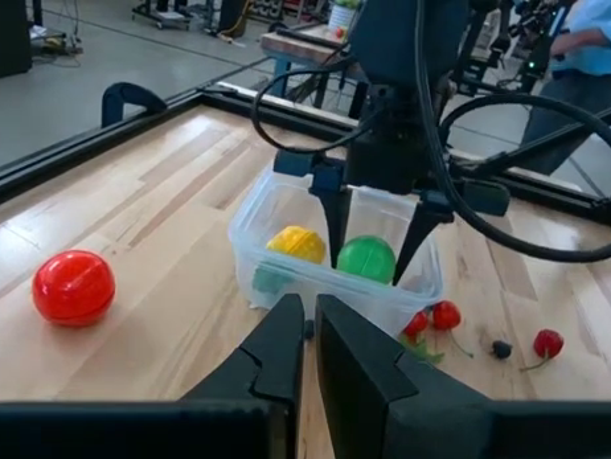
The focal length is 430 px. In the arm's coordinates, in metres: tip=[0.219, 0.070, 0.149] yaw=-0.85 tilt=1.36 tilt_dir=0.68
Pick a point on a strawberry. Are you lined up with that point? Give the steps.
Strawberry: at (548, 343)
Spot straight below the gripper: below the image
Offset right in the image ≈ 0.261 m
Offset up in the image ≈ 0.185 m
Image right, in the arm's axes = (cos(yaw), sin(yaw)) = (cos(-0.85), sin(-0.85)) = (0.660, -0.751)
Image up, in the arm's axes = (-sin(yaw), cos(yaw)) = (0.751, 0.660)
Move = offset right × image right + offset up × image up = 0.261 × (0.660, -0.751) + 0.185 × (0.751, 0.660) = (0.311, -0.074) m
New position = tip + move = (0.219, 0.070) + (0.311, -0.074) = (0.530, -0.004) m
Distance to move = √(0.311² + (-0.074)²) = 0.320 m
Lined up (within 0.02 m)? 0.320 ≥ 0.02, so no
